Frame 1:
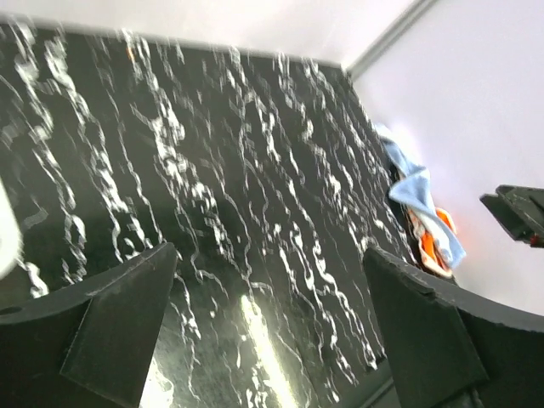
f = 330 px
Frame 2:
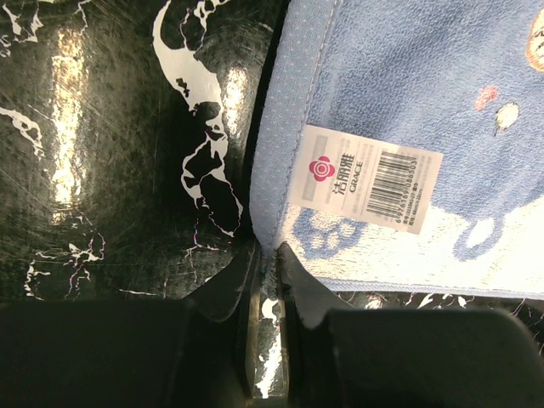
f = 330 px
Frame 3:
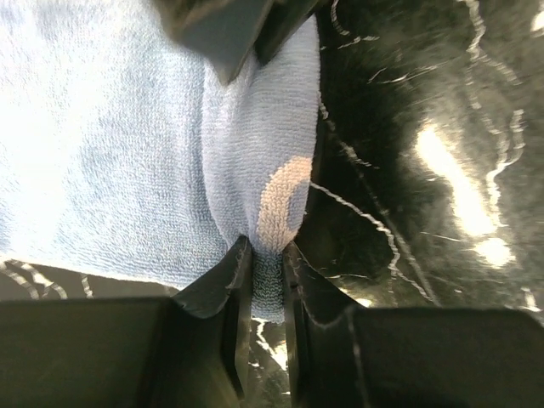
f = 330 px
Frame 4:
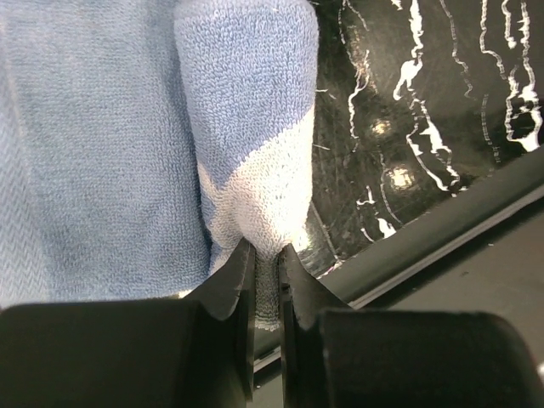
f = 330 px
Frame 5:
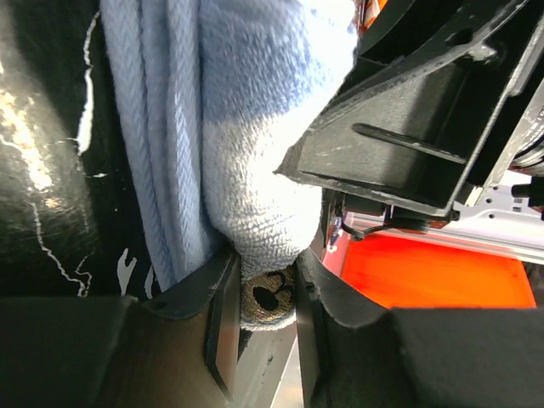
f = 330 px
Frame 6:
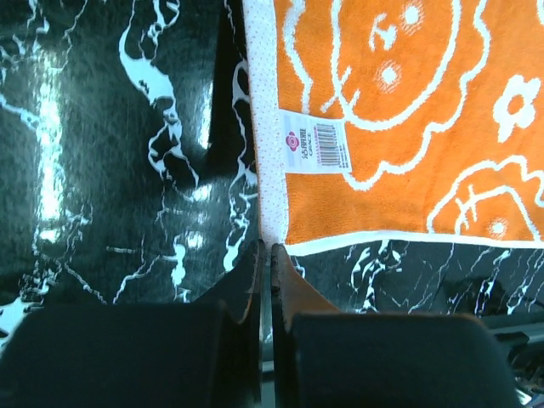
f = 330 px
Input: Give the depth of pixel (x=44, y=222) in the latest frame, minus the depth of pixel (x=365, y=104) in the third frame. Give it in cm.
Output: 3.8 cm
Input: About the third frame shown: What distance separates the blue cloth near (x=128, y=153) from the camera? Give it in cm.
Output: around 14.6 cm
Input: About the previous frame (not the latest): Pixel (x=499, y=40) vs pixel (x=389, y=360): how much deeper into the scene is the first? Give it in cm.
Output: around 8.0 cm
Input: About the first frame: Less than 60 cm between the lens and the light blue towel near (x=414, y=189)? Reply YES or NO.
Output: NO
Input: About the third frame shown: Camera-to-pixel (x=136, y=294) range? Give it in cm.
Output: around 18.4 cm
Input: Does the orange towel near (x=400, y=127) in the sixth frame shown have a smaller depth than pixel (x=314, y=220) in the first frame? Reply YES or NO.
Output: YES
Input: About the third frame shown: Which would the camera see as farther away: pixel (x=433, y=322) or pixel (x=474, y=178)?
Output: pixel (x=474, y=178)
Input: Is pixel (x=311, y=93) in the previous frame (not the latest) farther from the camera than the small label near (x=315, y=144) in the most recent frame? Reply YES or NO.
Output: NO
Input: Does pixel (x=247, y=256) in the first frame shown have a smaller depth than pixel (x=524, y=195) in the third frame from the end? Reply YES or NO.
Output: NO
